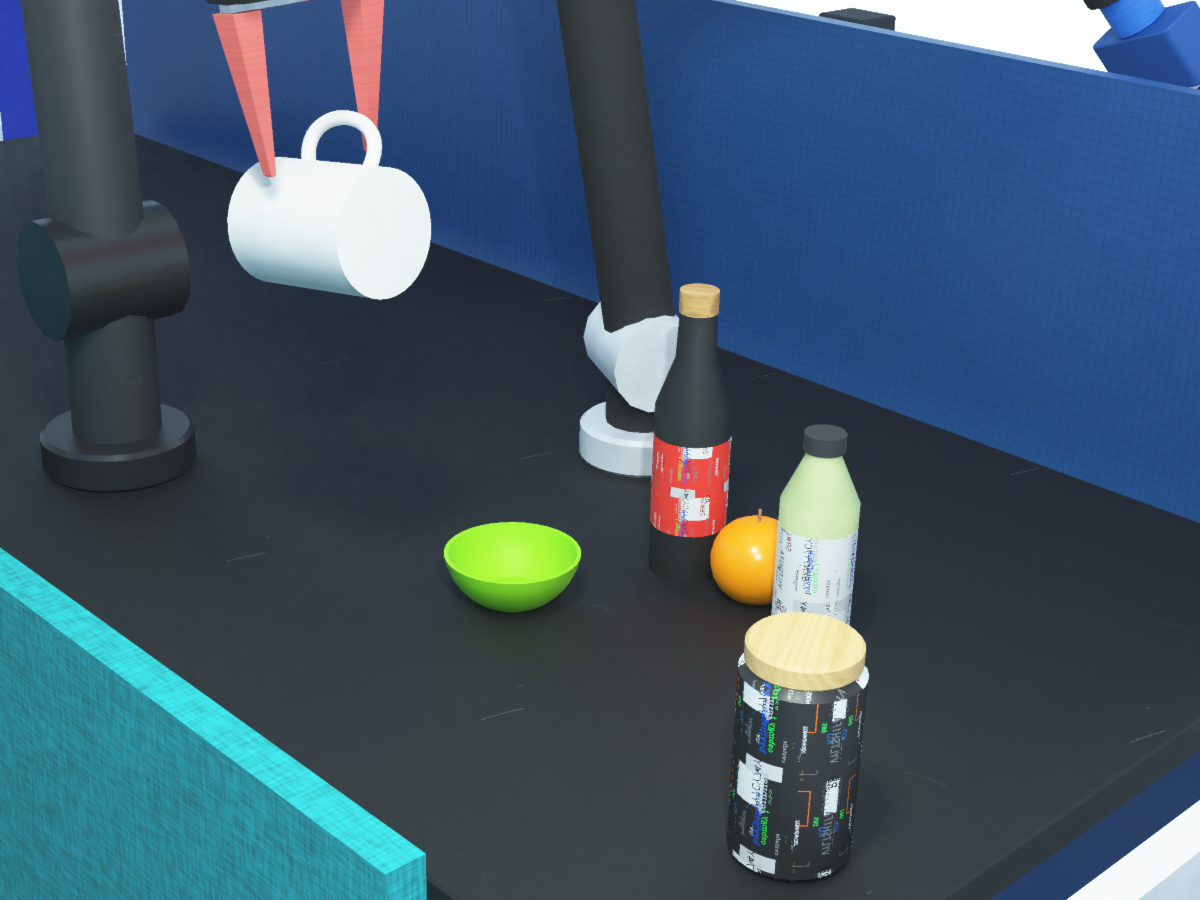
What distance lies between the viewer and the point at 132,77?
273.2 cm

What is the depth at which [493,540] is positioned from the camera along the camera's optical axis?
1.415m

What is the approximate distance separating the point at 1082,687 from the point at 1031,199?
0.527 meters

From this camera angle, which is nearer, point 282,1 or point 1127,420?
point 282,1

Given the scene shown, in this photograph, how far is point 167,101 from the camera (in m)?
2.676

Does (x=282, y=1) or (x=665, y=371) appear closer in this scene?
(x=282, y=1)

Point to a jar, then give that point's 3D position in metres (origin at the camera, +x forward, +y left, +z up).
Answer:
(797, 746), at (1.028, -0.112, -0.168)

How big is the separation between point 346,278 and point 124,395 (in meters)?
0.429

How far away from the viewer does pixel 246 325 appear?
1.932 metres

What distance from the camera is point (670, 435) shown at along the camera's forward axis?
1.375 metres

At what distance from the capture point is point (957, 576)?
1441 mm

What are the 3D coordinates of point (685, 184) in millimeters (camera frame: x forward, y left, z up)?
(1946, -92, 285)

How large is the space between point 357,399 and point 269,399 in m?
0.084

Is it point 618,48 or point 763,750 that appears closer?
point 763,750

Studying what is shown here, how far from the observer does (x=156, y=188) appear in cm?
241.2

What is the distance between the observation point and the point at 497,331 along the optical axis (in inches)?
76.22

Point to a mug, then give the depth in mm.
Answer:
(332,220), 1172 mm

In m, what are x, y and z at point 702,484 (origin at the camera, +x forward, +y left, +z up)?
(1.385, -0.078, -0.026)

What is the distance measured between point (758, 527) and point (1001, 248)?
0.466 m
